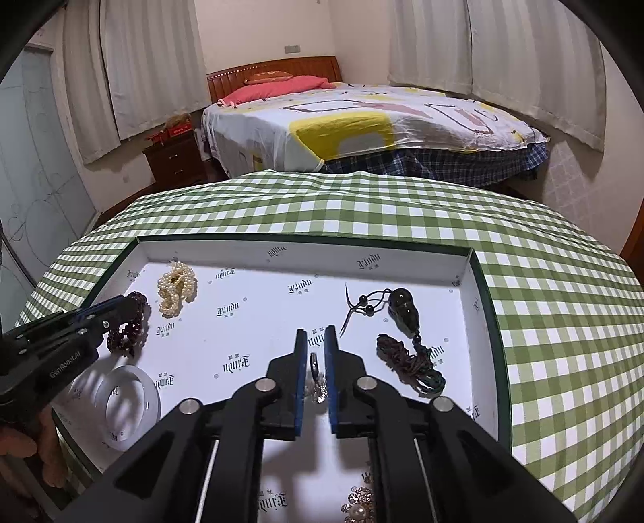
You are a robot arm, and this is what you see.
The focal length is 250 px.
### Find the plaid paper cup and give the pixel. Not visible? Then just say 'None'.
None

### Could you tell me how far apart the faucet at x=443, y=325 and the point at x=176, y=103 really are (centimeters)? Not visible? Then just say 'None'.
None

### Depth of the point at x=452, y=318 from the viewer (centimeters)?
15.2 cm from the camera.

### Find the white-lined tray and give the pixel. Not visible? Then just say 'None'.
x=306, y=252

